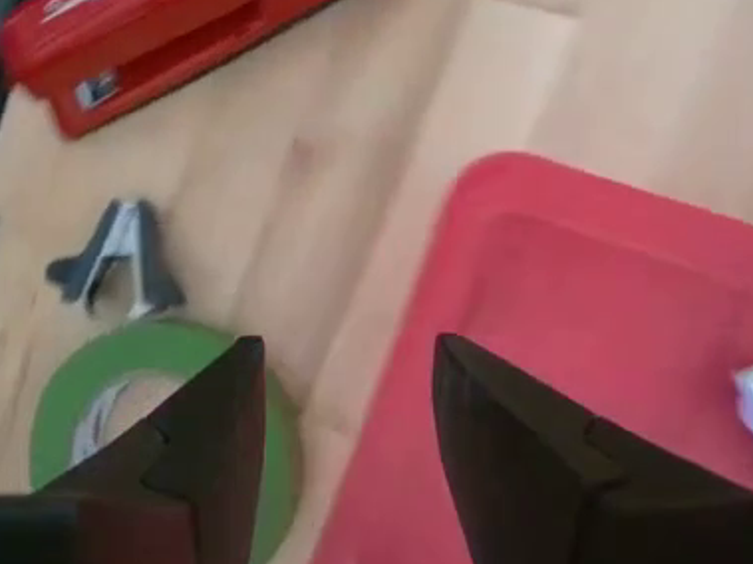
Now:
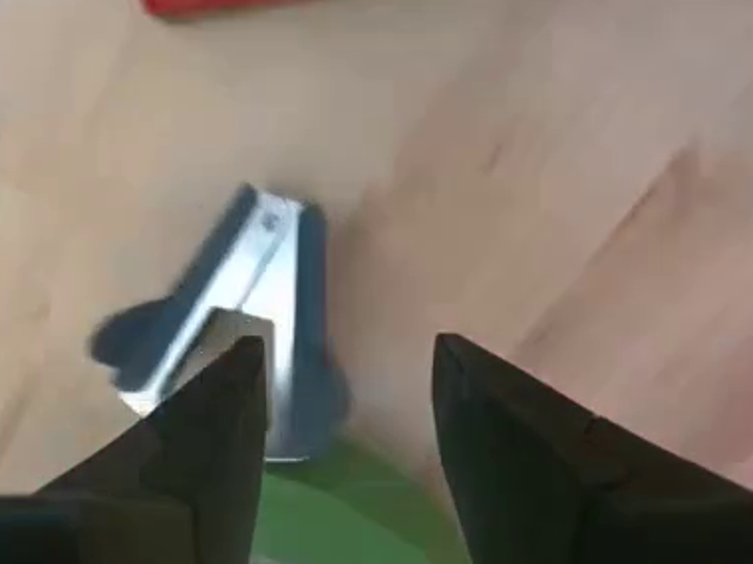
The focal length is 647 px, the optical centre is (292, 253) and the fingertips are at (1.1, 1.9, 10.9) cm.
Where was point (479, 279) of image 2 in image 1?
[224, 221]
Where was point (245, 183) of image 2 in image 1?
[114, 198]
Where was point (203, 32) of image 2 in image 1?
[88, 139]
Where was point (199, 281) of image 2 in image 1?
[97, 244]
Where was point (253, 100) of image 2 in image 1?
[115, 163]
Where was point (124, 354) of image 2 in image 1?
[65, 277]
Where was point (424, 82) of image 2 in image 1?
[183, 138]
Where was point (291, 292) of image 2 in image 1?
[137, 240]
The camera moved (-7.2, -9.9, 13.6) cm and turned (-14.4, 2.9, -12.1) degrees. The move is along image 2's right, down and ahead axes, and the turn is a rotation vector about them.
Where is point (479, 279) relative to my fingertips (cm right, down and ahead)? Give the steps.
In image 1: (224, 221)
Lens distortion: small
Without the rotation = (224, 221) rotated by (14.4, -2.9, 12.1) degrees = (213, 35)
Shift in x = 213 - 479 = -266 px
Pixels from centre = 213 - 292 = -79 px
Depth = (focal length * move right - pixels from centre * move ahead) / shift = (647 * (-7.2) - (-79) * 13.6) / (-266) = (-4658.4 - (-1074.4)) / (-266) = -3584 / (-266) = 13.5 cm
Right of the camera = (x - centre x) * depth / focal length = (479 - 292) * 13.5 / 647 = 3.9 cm
Down from the camera = (y - centre y) * depth / focal length = (279 - 253) * 13.5 / 647 = 0.5 cm
From the fingertips = (right, down, depth) - fingertips = (3.9, 0.5, 13.5) - (1.1, 1.9, 10.9) = (2.8, -1.4, 2.6) cm
Is that point where the fingertips would close? no
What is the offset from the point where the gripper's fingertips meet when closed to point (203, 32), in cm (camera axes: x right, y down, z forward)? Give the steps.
In image 1: (88, 139)
Lens distortion: small
Without the rotation = (88, 139) rotated by (14.4, -2.9, 12.1) degrees = (81, -93)
Shift in y = -93 - 32 = -125 px
Pixels from centre = -93 - 253 = -346 px
Depth = (focal length * move down - pixels from centre * move ahead) / shift = (647 * (-9.9) - (-346) * 13.6) / (-125) = (-6405.3 - (-4705.6)) / (-125) = -1699.7 / (-125) = 13.6 cm
Right of the camera = (x - centre x) * depth / focal length = (203 - 292) * 13.6 / 647 = -1.9 cm
Down from the camera = (y - centre y) * depth / focal length = (32 - 253) * 13.6 / 647 = -4.6 cm
From the fingertips = (right, down, depth) - fingertips = (-1.9, -4.6, 13.6) - (1.1, 1.9, 10.9) = (-3.0, -6.5, 2.7) cm
Is that point where the fingertips would close? no
